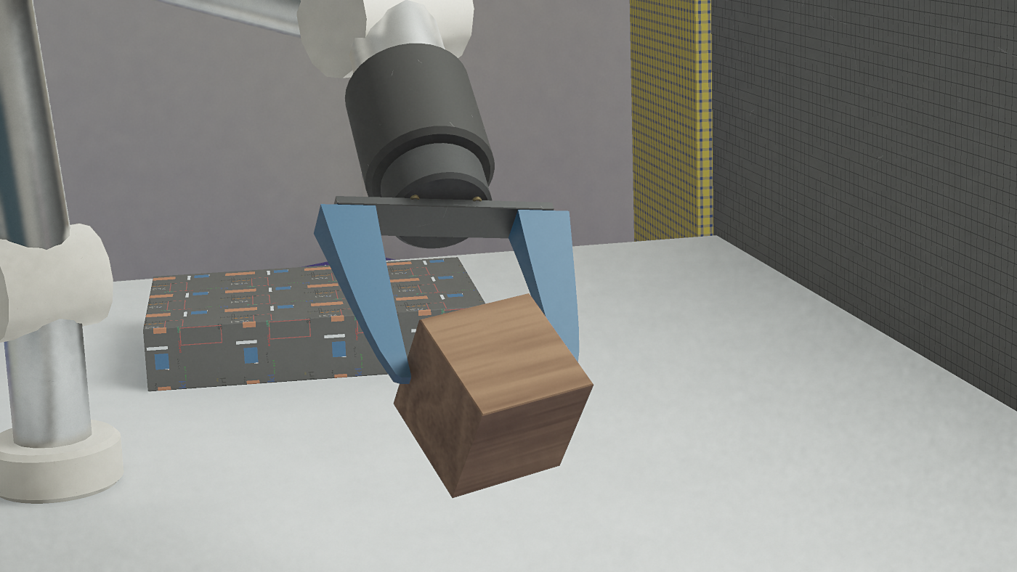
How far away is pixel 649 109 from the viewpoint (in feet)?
10.630

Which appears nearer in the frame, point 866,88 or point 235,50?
point 866,88

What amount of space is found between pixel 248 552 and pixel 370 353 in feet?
1.349

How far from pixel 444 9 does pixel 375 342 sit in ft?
0.853

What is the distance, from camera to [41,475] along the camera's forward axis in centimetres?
125.9

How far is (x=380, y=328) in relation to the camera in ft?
2.942

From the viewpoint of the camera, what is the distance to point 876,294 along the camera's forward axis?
164.8 cm

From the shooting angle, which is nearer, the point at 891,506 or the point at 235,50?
the point at 891,506

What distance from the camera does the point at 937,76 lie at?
1.488 meters

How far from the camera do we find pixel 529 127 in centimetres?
570.8

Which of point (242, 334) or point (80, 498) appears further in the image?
point (242, 334)

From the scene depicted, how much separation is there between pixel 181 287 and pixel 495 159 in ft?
13.801

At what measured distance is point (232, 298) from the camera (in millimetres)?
1620

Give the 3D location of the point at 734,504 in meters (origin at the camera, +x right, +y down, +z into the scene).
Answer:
(0.150, 0.145, 1.218)

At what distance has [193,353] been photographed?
1532mm

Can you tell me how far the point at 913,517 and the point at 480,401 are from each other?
44.8cm

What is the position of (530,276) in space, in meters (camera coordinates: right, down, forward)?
(0.012, -0.005, 0.953)

